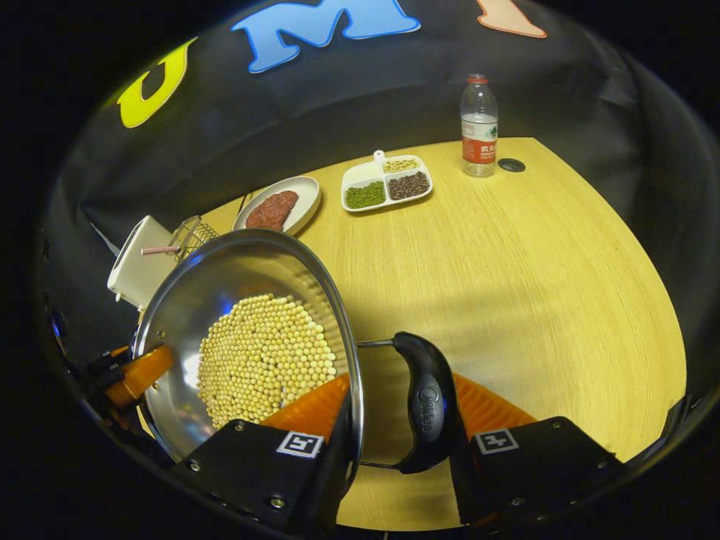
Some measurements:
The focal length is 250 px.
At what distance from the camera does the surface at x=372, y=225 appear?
36.8 centimeters
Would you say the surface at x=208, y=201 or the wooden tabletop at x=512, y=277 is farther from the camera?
The surface at x=208, y=201
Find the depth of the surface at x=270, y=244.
18.1 centimeters
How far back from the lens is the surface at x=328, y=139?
47.8 centimeters
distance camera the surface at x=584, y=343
15.8 centimeters
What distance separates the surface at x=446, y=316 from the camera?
24.2 centimeters
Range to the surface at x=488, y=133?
27.9 centimeters
